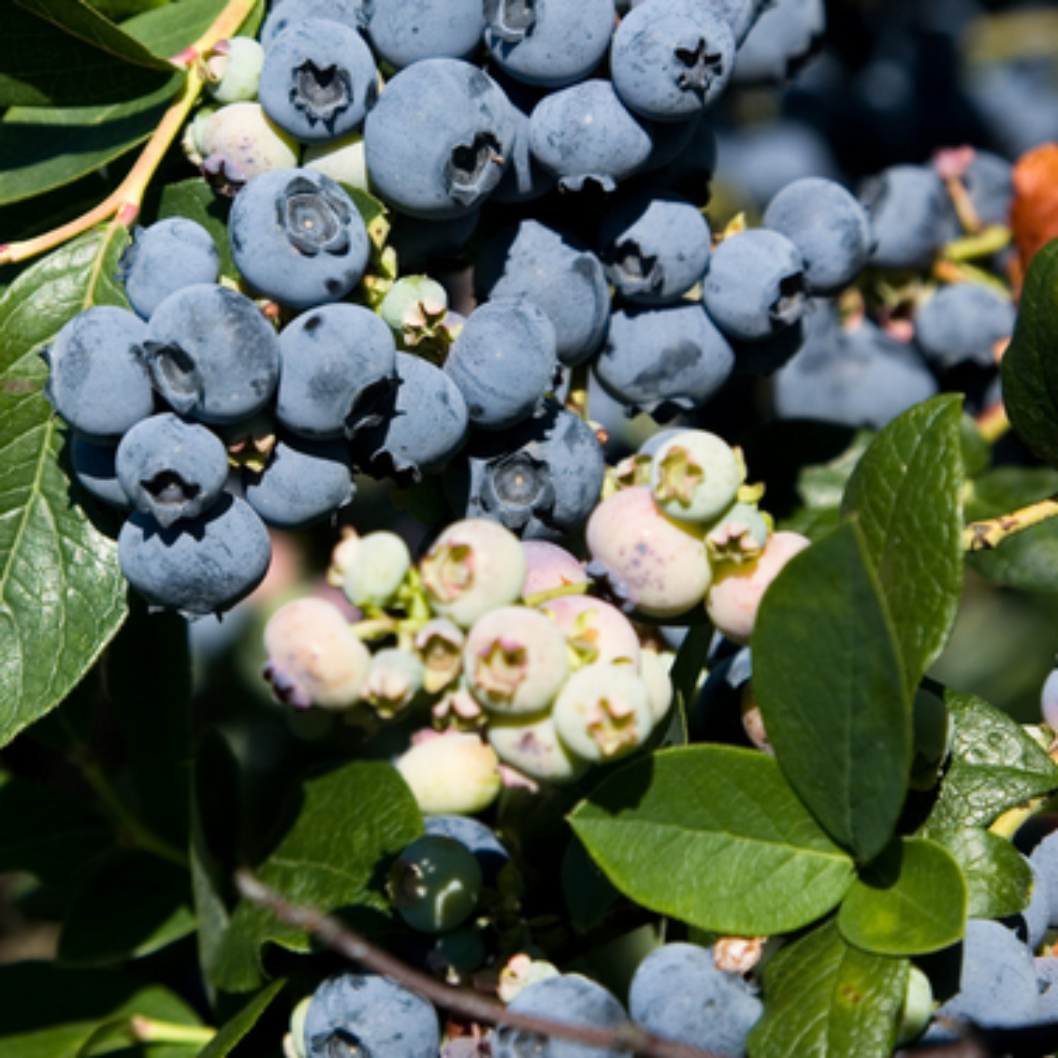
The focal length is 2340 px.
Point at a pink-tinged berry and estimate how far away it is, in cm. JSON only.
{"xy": [646, 554], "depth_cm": 23.6}
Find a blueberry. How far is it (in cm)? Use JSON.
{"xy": [439, 138], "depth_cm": 23.3}
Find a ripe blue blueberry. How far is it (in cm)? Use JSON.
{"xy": [298, 237], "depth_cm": 22.7}
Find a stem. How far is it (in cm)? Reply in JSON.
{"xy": [155, 144], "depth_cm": 24.8}
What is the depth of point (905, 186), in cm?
32.5
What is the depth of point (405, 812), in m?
0.245
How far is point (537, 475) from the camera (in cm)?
24.3
